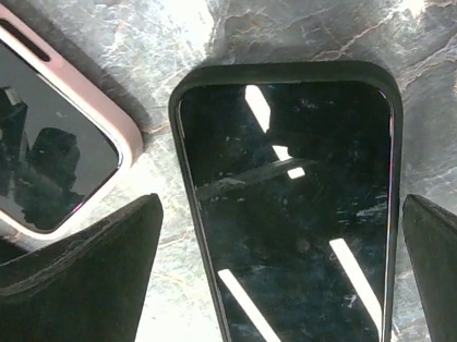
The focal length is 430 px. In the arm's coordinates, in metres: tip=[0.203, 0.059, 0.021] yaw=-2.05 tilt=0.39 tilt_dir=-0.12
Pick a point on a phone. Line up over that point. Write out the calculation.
Phone: at (287, 147)
Spot straight below the gripper: (282, 200)
Gap right in the picture ≈ 0.002 m
Gap up in the picture ≈ 0.022 m
Picture right, in the arm's axes = (cos(yaw), sin(yaw)) = (cos(-2.05), sin(-2.05)) = (-0.461, -0.887)
Picture up, in the arm's axes = (-sin(yaw), cos(yaw)) = (0.887, -0.461)
Move = gap right · picture right + gap up · picture up = 0.002 · (-0.461, -0.887) + 0.022 · (0.887, -0.461) = (0.019, -0.012) m
New position = tip + move = (0.203, 0.059) + (0.019, -0.012) = (0.222, 0.047) m
Distance to move = √(0.019² + (-0.012)²) = 0.022 m
Lined up to begin with (within 0.02 m)? 0.022 ≥ 0.02, so no
